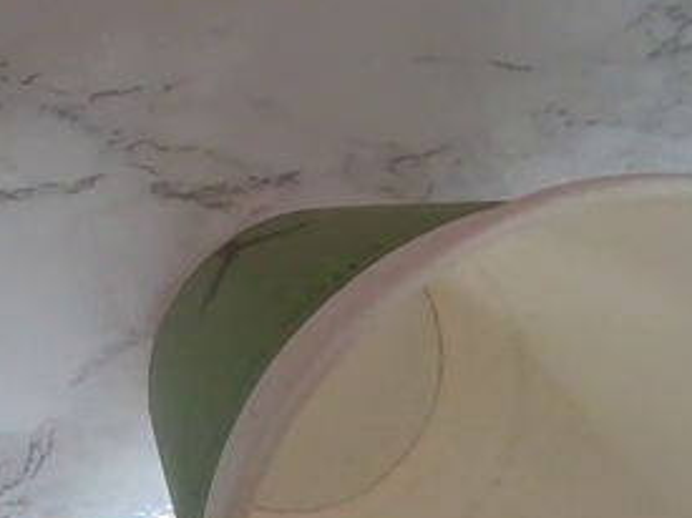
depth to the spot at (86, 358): 7 inches.
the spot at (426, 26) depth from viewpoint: 8 inches.
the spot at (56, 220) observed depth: 7 inches.
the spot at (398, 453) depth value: 8 inches.
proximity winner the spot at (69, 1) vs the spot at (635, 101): The spot at (69, 1).
